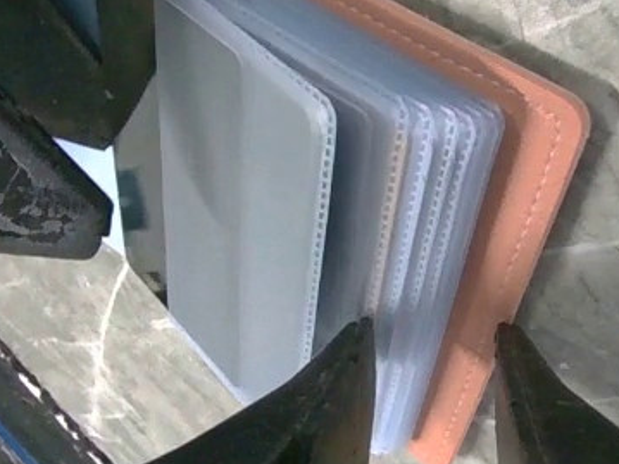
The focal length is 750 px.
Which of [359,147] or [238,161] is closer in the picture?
[359,147]

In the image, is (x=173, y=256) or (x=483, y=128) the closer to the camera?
(x=483, y=128)

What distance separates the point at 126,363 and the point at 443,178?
18.0 cm

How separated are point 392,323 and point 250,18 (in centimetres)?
5.9

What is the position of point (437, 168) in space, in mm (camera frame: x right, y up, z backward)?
(20, 10, -118)

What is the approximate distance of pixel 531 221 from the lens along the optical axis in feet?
0.42

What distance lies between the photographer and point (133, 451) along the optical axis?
11.95 inches

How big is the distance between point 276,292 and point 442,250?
0.115ft

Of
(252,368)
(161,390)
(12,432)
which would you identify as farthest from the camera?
(12,432)

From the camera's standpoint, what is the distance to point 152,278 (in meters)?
0.19

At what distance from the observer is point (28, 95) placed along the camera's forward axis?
185mm

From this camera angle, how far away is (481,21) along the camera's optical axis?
124mm

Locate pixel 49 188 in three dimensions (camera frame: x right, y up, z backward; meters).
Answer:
(-0.043, 0.007, -0.140)

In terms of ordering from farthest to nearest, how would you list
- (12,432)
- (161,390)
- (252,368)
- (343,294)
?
(12,432) → (161,390) → (252,368) → (343,294)

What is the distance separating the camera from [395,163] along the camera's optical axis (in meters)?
0.12

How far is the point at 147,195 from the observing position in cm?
17.9

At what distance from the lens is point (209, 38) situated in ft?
0.44

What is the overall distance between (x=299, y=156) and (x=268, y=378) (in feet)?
0.20

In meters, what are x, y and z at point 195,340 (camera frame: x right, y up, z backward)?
(-0.026, -0.026, -0.186)

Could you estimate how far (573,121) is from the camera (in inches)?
4.52

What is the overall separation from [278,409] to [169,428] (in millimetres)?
186

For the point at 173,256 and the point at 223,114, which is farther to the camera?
the point at 173,256
